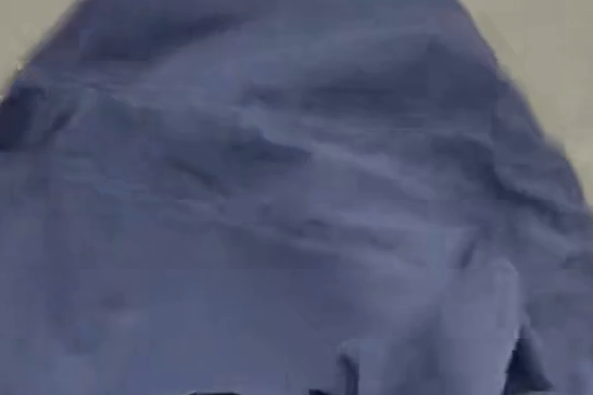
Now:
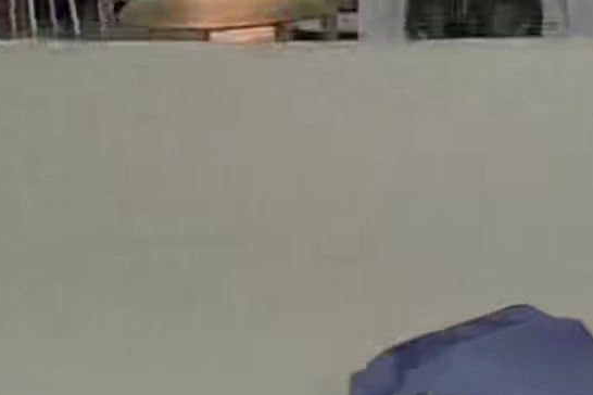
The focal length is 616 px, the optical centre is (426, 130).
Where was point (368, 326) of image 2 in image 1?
hidden
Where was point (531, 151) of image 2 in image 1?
out of view
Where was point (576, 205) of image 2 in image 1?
out of view
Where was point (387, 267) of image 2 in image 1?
out of view
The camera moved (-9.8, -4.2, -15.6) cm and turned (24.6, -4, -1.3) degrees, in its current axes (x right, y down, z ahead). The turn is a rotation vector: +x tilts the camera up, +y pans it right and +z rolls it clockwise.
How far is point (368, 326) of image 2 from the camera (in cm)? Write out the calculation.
In image 1: hidden, so can't triangulate
Estimated depth ≈ 39.7 cm
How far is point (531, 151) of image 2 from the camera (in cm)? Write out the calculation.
In image 1: out of view, so can't triangulate
Estimated depth ≈ 64.6 cm
